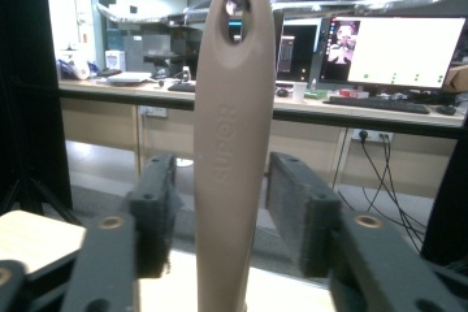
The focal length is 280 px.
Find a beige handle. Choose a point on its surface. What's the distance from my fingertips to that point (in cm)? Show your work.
Where the fingertips would meet: pixel (218, 177), depth ≈ 11.2 cm
Beige handle: pixel (235, 79), depth ≈ 8.5 cm
Forward = object depth − fingertip depth = 8.5 − 11.2 = -2.7 cm
Right of the fingertips ≈ 0.3 cm
Down from the fingertips ≈ -3.1 cm
Total distance = √(forward² + right² + down²) = √((-2.7)² + 0.3² + (-3.1)²) = 4.1 cm
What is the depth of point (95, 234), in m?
0.066
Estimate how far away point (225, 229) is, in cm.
10.5
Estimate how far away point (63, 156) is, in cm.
145.2
